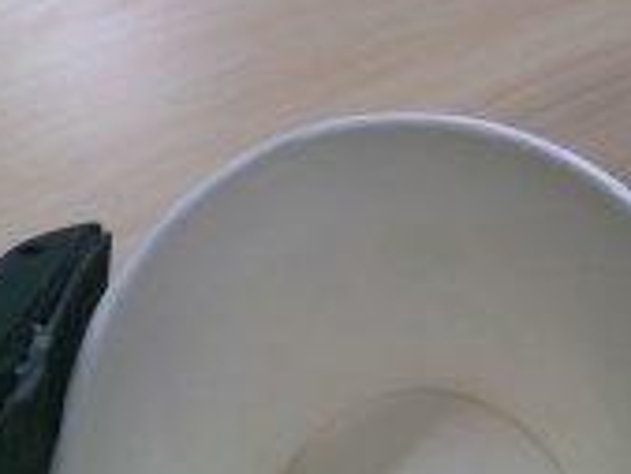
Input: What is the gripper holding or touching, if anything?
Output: The gripper appears to be touching or right beside the rim of a white, round, cup-like container.
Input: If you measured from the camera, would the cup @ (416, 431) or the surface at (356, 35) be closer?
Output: The cup @ (416, 431) is the nearer one.
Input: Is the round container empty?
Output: Yes, the round container looks empty.
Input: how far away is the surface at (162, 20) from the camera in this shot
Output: Roughly 300 mm.
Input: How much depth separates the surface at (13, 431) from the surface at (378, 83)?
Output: 222 mm more distance.
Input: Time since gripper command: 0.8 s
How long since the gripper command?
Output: It has been 0.8 s since the gripper command.
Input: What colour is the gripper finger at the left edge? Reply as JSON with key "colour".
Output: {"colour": "black"}
